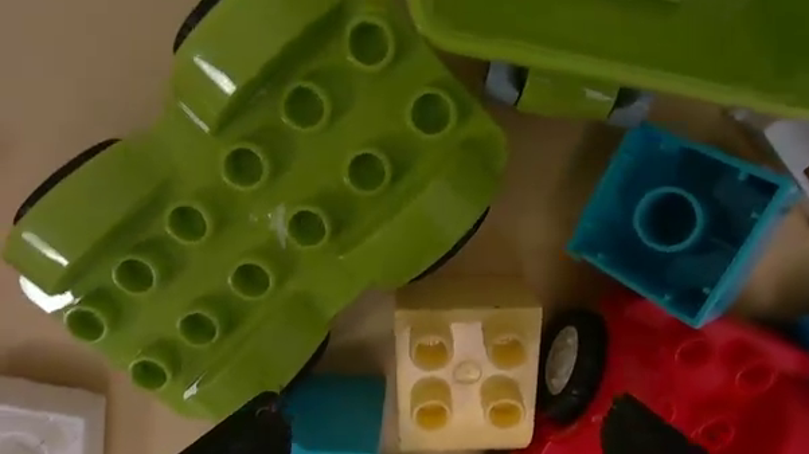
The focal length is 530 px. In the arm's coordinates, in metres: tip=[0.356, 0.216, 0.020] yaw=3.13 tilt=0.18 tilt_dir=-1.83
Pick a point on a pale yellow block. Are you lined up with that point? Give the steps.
Pale yellow block: pixel (466, 332)
Going straight down, the gripper lands at: (439, 362)
Offset right in the picture ≈ 0.006 m
Offset up in the picture ≈ 0.007 m
Picture right, in the arm's axes = (cos(yaw), sin(yaw)) = (cos(3.13), sin(3.13)) = (-1.000, 0.012)
Picture up, in the arm's axes = (-sin(yaw), cos(yaw)) = (-0.012, -1.000)
Move = offset right · picture right + offset up · picture up = 0.006 · (-1.000, 0.012) + 0.007 · (-0.012, -1.000) = (-0.006, -0.007) m
New position = tip + move = (0.356, 0.216) + (-0.006, -0.007) = (0.350, 0.209) m
Distance to move = √((-0.006)² + (-0.007)²) = 0.009 m
Lined up (within 0.02 m)? 0.009 < 0.02, so yes
